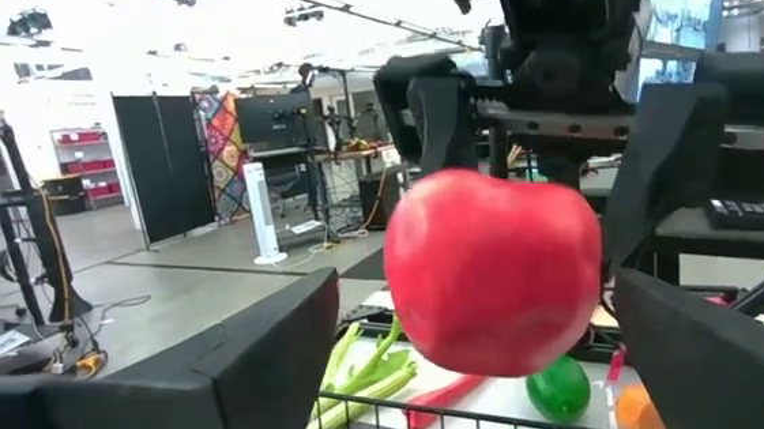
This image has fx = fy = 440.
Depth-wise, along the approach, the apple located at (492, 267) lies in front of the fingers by 1.3 cm.
